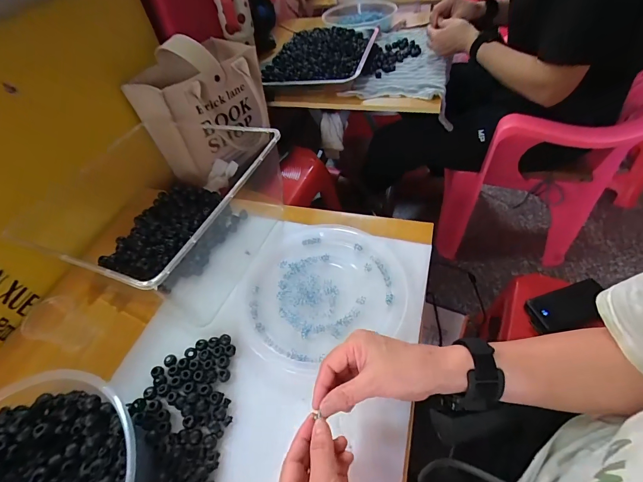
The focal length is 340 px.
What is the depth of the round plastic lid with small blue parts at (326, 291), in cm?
51.7
